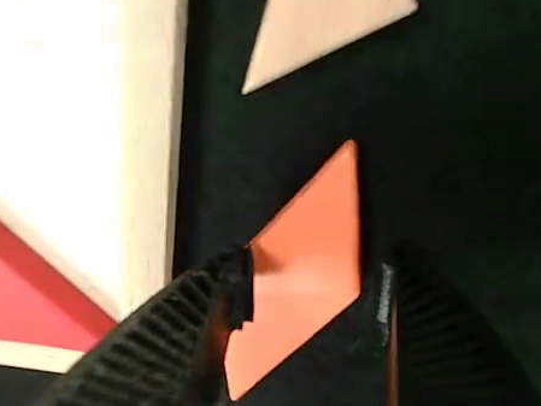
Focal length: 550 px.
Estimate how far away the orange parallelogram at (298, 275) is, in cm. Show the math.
True size ≈ 2.7 cm
Endpoints: (256, 236), (339, 314)
Size in the image = √((339 − 256)² + (314 − 236)²) = 114 px
Depth = focal length × true size ÷ size in the image = 550 × 2.7 ÷ 114 = 13.0 cm
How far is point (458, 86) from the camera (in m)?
0.110
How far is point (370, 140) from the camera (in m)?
0.116
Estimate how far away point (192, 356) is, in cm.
9.4
